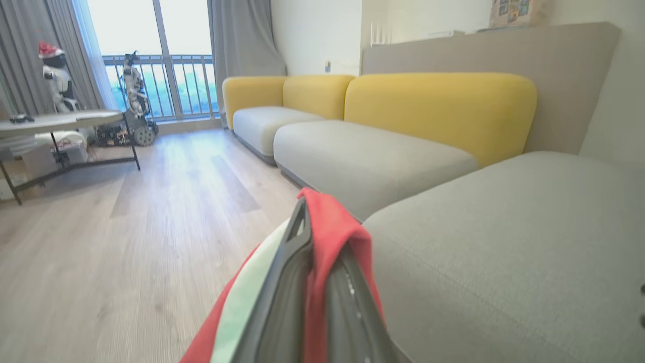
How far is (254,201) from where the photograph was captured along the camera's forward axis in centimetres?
140.5

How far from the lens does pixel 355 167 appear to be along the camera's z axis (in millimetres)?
1004

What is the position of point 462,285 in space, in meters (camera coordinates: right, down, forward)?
(0.240, 0.189, 0.407)

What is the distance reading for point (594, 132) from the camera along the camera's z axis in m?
1.007

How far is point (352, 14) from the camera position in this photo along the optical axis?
2.082 m

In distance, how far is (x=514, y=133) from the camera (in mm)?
1075

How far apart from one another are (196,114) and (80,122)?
2109 mm

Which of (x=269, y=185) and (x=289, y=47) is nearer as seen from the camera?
(x=269, y=185)

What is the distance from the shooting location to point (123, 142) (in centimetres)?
259.2

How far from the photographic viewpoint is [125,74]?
97.58 inches

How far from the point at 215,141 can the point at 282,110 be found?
39.11 inches

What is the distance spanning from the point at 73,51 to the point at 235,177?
2.426 meters

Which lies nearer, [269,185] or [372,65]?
[269,185]

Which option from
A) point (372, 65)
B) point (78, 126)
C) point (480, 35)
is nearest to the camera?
point (480, 35)

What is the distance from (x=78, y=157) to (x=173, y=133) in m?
1.207

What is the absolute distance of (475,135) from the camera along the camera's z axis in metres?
1.094

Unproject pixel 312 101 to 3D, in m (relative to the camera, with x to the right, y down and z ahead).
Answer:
(-0.075, -0.671, 2.295)

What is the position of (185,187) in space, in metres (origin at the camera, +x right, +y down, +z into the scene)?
(-0.883, 0.094, 1.610)

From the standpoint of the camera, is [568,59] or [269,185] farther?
[269,185]

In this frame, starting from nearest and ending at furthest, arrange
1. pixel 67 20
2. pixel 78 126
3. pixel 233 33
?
pixel 78 126 < pixel 67 20 < pixel 233 33

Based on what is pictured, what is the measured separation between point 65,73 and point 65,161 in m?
1.016

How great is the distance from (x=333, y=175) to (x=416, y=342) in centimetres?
74.4

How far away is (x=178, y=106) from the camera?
334.3 cm
